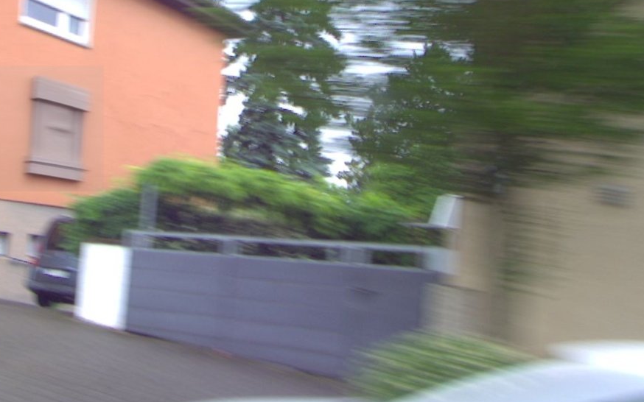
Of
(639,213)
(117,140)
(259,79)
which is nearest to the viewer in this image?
(259,79)

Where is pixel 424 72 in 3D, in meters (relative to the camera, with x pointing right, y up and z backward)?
(0.55, 0.69, -4.33)

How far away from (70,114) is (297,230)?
19.5 feet

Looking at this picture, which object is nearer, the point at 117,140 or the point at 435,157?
the point at 435,157

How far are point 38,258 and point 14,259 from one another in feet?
6.09

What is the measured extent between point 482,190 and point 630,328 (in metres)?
3.72

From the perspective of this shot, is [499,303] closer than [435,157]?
Yes

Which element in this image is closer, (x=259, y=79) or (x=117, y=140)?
(x=259, y=79)

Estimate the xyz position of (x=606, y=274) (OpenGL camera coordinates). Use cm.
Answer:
(285, -75, -809)

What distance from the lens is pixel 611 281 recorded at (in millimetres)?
8077

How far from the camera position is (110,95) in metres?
17.5

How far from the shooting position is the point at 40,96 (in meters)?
15.5

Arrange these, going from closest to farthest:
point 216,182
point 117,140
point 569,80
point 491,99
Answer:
point 569,80
point 491,99
point 216,182
point 117,140

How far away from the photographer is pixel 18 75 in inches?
593

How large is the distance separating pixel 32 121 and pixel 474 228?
1459 cm

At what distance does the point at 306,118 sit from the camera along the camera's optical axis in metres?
4.64

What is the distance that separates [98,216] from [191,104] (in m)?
9.81

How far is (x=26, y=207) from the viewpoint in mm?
15242

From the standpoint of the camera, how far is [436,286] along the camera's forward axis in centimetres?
862

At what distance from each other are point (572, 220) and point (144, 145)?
12744 millimetres

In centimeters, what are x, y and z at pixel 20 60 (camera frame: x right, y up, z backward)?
(-655, 296, -1511)

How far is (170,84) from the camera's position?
1952cm

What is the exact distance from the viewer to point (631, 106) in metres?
4.79
